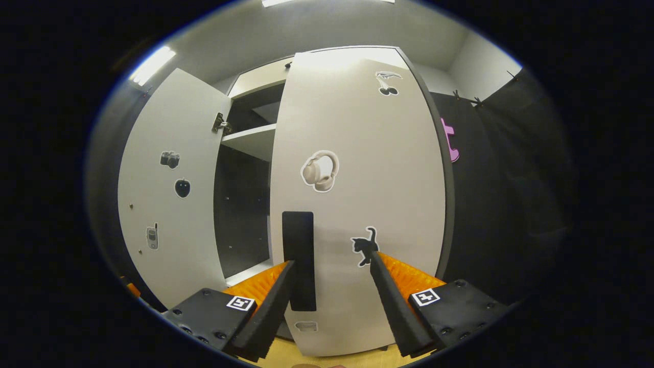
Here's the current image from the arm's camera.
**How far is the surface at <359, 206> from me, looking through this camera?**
about 23.2 centimeters

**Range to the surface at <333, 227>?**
about 23.5 centimeters

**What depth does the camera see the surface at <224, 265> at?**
about 36.2 centimeters

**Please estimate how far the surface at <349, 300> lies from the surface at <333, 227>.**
about 15.5 centimeters

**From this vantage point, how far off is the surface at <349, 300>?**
about 21.6 centimeters

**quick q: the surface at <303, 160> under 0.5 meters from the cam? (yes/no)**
yes

